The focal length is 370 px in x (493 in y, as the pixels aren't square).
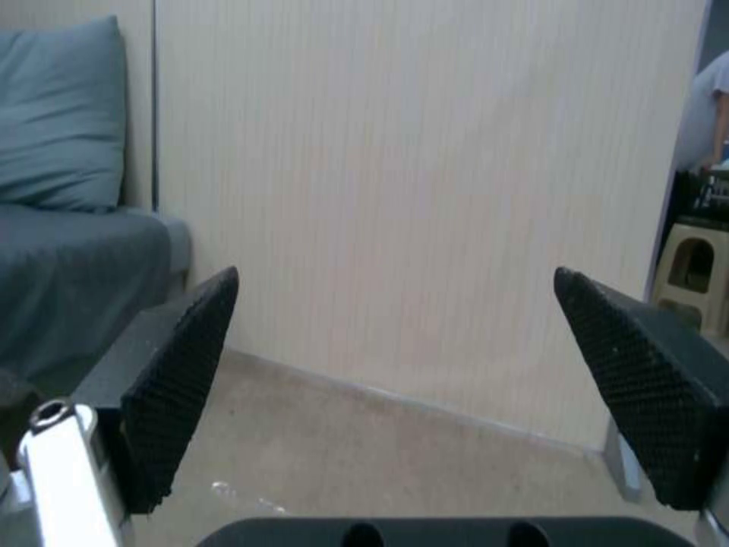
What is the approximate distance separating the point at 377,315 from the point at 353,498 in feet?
1.285

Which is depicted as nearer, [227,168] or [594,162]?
[594,162]

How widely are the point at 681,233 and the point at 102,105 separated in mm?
2859

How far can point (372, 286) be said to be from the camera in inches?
39.62

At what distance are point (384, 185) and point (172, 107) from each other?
2.126 feet

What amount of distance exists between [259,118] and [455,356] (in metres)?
0.718

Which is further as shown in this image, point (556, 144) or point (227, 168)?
point (227, 168)

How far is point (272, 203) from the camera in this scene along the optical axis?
40.87 inches

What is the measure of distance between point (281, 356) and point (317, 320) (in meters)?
0.155

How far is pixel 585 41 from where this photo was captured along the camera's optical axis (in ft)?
2.576

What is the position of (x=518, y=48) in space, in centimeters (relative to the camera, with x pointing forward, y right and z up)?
(82.1, 34.6, 38.0)

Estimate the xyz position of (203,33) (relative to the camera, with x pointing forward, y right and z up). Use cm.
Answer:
(100.2, -43.9, 49.3)

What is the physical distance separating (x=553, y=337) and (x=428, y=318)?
1.012 ft

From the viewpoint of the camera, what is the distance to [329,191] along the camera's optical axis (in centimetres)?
99.1

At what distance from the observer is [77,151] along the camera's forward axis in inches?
37.96

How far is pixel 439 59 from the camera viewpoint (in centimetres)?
86.7

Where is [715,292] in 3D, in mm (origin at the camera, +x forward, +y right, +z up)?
(2120, 2048, -79)

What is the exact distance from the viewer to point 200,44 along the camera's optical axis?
3.313 feet

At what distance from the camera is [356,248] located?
99.9cm

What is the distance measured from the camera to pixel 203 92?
1.033 meters
